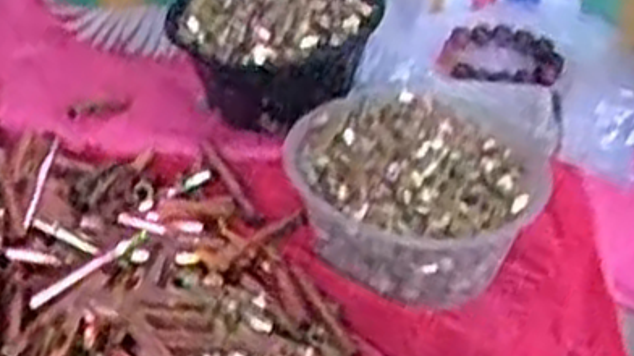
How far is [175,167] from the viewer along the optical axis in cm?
88.3

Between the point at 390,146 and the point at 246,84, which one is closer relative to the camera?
the point at 390,146

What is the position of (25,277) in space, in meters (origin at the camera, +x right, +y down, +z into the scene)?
(-0.181, 0.062, 0.730)

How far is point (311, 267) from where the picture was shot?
0.76 m

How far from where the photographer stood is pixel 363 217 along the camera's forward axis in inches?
28.16

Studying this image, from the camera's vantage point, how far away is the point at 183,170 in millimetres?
875

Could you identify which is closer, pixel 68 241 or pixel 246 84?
pixel 68 241

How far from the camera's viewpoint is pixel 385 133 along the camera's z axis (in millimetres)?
767

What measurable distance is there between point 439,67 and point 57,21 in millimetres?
330

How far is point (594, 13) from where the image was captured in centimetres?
103.1

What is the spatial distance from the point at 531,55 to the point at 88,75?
1.171 feet

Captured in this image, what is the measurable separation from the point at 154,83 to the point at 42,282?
0.27 meters

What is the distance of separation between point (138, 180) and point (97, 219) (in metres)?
0.04

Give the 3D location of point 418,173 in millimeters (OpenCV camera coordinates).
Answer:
(61, -2, 732)

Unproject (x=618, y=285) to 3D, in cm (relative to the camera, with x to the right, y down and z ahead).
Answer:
(26.3, 9.4, 106.9)

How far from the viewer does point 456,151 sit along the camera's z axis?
75.5 centimetres

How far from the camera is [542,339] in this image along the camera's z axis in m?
0.70

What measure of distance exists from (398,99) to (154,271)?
20.3 centimetres

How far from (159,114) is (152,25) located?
9.1 centimetres

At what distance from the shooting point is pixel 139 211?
0.78m
